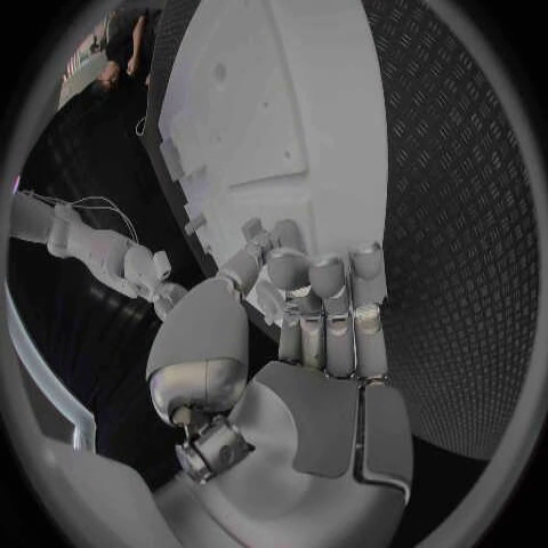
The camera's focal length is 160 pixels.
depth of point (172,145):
0.184m
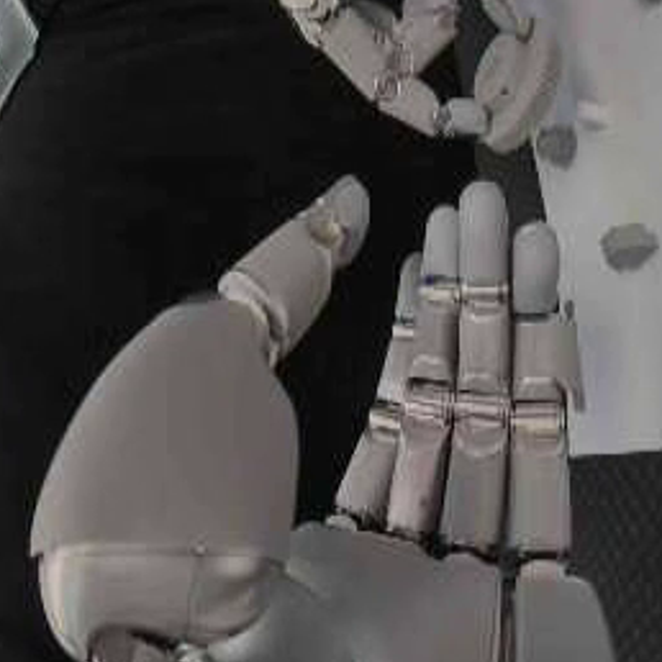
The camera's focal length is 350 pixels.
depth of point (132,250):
0.742m
